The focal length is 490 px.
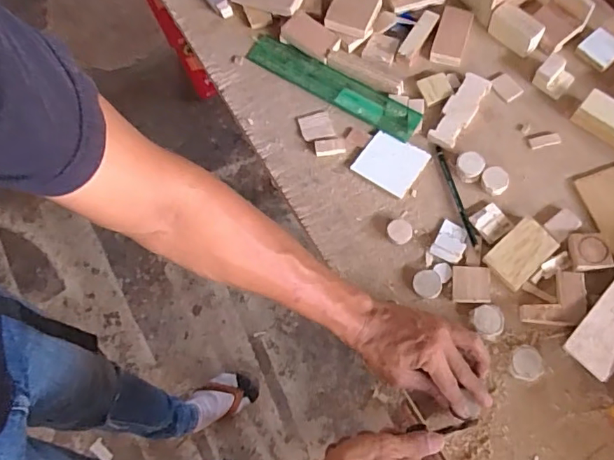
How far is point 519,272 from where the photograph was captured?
1.733 ft

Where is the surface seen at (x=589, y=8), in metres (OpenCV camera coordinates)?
(0.360, -0.282, 0.591)

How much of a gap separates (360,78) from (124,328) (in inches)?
40.13

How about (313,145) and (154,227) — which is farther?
(313,145)

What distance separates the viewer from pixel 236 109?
2.172 feet

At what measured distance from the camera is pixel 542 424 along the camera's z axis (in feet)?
1.584

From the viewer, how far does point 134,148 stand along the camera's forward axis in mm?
352

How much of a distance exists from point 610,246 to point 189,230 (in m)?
0.453

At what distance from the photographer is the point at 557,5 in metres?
0.619

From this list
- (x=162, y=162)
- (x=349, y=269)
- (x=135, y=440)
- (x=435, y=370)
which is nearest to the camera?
(x=162, y=162)

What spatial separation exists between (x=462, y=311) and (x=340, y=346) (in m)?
0.805

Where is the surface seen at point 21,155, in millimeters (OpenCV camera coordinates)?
(-149, -39, 285)

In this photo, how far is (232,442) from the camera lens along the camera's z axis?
1245mm

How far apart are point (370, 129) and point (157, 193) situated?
1.087 feet

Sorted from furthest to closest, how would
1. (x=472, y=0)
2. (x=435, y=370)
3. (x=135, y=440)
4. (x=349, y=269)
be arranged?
(x=135, y=440), (x=472, y=0), (x=349, y=269), (x=435, y=370)

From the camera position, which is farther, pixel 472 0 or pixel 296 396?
pixel 296 396

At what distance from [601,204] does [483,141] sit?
160 mm

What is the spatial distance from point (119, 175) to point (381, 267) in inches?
12.60

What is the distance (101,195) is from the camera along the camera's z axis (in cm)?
33.7

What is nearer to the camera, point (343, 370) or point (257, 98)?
point (257, 98)

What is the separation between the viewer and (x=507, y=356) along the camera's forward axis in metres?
0.508

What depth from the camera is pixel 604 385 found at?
0.486 meters

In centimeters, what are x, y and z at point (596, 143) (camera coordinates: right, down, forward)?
(35.9, -10.7, 56.9)
